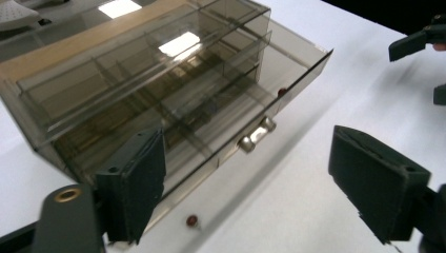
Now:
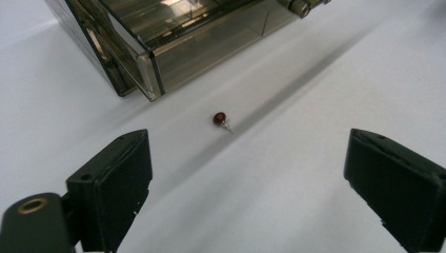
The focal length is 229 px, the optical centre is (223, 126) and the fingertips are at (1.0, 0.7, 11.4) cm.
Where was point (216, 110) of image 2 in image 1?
[189, 210]
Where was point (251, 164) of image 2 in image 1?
out of view
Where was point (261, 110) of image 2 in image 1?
[229, 206]
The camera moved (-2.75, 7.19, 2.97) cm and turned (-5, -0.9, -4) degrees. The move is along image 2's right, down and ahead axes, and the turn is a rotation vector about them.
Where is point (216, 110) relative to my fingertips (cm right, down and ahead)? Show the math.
In image 1: (189, 210)
Lens distortion: small
Without the rotation = (189, 210) rotated by (5, 0.9, 4) degrees = (189, 185)
Shift in y = 185 - 110 = 75 px
Pixels from centre = 185 - 126 = 59 px
Depth = (focal length * move down - pixels from centre * move ahead) / shift = (229 * 7.19 - 59 * 2.97) / 75 = (1646.51 - 175.23) / 75 = 1471.28 / 75 = 19.6 cm
Right of the camera = (x - centre x) * depth / focal length = (216 - 223) * 19.6 / 229 = -0.6 cm
Down from the camera = (y - centre y) * depth / focal length = (110 - 126) * 19.6 / 229 = -1.4 cm
From the fingertips = (right, down, depth) - fingertips = (-0.6, -1.4, 19.6) - (1.0, 0.7, 11.4) = (-1.6, -2.1, 8.2) cm
Between the fingers? no
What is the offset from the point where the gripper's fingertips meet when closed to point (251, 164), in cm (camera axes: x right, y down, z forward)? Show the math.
In image 1: out of view, so can't triangulate
Estimated depth: about 17.2 cm
Right of the camera = (x - centre x) * depth / focal length = (251 - 223) * 17.2 / 229 = 2.1 cm
Down from the camera = (y - centre y) * depth / focal length = (164 - 126) * 17.2 / 229 = 2.9 cm
From the fingertips = (right, down, depth) - fingertips = (2.1, 2.9, 17.2) - (1.0, 0.7, 11.4) = (1.1, 2.2, 5.8) cm
Between the fingers? no
